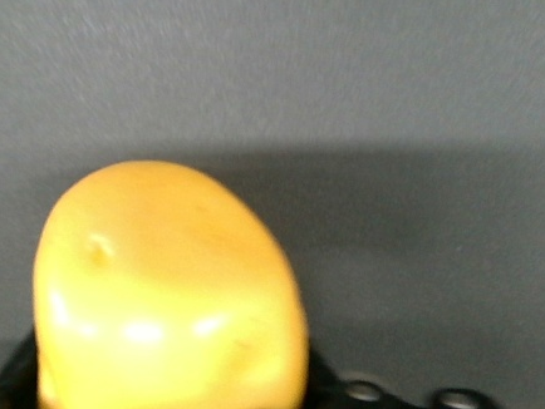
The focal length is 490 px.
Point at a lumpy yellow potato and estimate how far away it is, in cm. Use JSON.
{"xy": [171, 324], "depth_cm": 9.6}
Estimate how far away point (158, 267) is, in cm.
10.1
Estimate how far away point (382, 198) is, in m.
0.14
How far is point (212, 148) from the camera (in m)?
0.14
